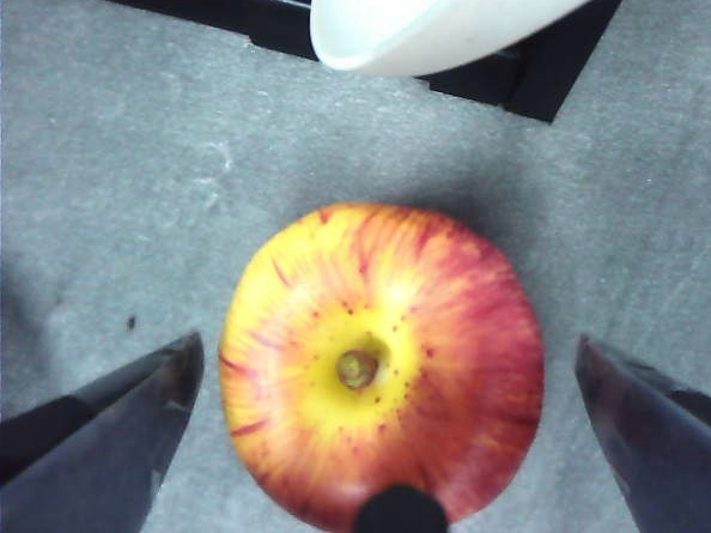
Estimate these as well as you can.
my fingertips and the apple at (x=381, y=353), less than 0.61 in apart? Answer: No
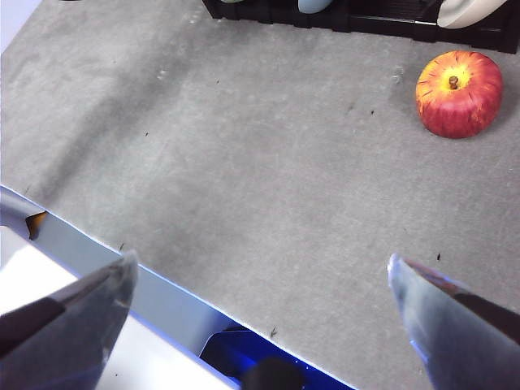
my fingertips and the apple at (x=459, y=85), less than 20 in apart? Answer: Yes
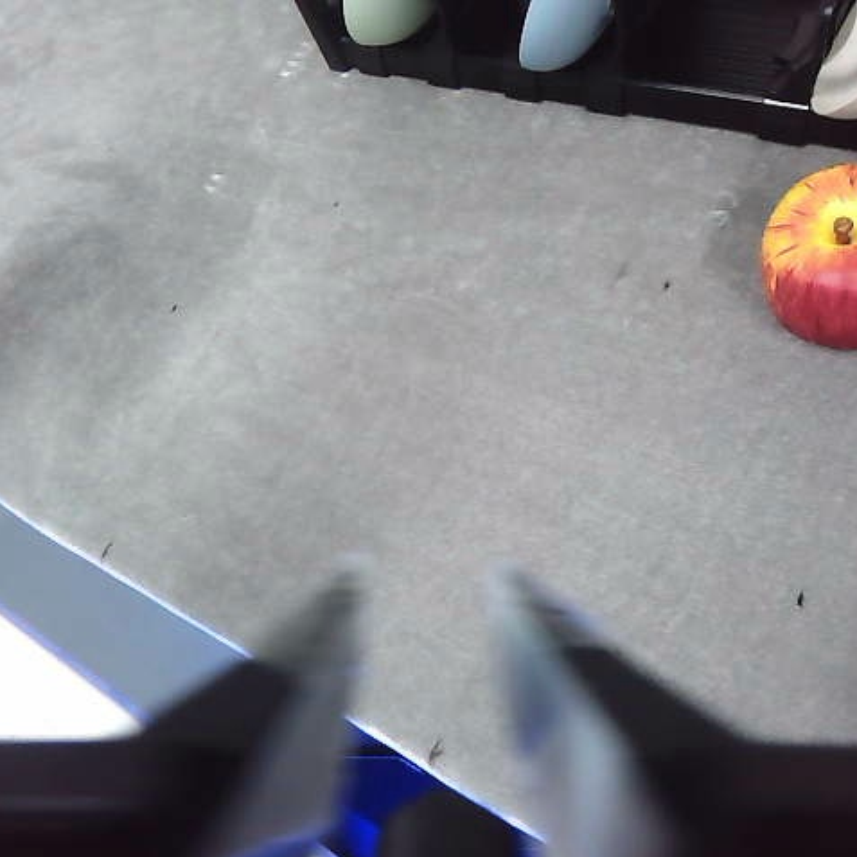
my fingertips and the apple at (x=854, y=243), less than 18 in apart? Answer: Yes
